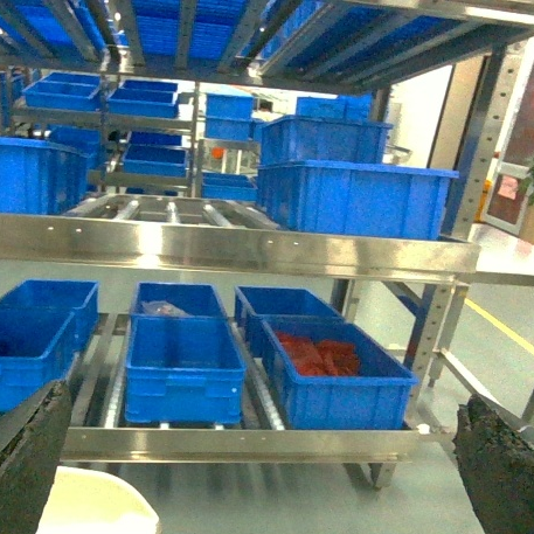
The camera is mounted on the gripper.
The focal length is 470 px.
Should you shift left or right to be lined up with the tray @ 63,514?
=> Left
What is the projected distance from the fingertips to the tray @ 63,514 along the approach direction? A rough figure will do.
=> About 8 cm
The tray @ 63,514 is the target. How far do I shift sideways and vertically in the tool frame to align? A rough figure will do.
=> Left by 9 cm, down by 17 cm
